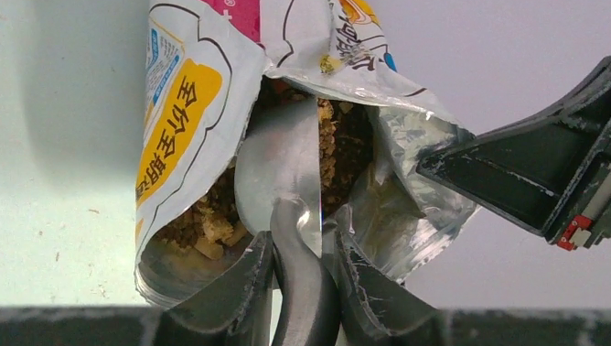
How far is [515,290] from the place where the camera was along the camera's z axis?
2.264 ft

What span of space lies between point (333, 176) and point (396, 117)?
0.10m

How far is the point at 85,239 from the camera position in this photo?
258 mm

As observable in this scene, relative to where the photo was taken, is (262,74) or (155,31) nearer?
(262,74)

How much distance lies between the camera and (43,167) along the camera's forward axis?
0.801 ft

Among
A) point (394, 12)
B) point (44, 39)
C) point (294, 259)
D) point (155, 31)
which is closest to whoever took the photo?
point (294, 259)

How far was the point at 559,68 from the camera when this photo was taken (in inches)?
24.79

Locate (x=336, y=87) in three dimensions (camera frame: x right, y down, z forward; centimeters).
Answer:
(1.6, -4.5, 21.1)

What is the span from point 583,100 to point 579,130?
0.051ft

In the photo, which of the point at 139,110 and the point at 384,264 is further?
the point at 139,110

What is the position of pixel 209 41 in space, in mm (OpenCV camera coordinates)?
(-52, -72, 219)

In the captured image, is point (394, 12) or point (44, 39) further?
point (394, 12)

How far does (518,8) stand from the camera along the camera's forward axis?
2.137 feet

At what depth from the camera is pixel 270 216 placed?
169 millimetres

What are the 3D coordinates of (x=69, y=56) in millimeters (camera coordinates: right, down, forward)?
(-159, -79, 271)

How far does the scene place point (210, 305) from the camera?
0.261ft

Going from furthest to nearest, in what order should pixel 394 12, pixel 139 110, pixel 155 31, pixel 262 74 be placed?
pixel 394 12 > pixel 139 110 > pixel 155 31 > pixel 262 74

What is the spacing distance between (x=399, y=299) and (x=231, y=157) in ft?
0.41

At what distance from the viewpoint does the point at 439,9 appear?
27.96 inches

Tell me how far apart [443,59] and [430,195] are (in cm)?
53.5

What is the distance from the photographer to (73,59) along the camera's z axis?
272mm

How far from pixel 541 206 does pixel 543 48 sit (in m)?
0.54

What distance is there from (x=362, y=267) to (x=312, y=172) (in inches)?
2.77
